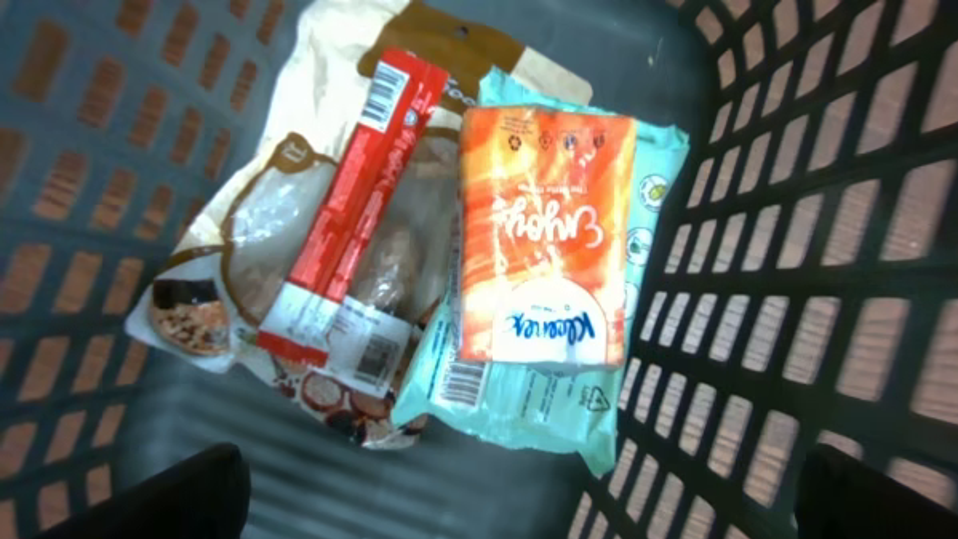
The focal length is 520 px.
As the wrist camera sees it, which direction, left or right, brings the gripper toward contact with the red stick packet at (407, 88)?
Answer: Left
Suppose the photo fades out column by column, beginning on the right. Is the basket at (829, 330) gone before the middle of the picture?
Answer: Yes
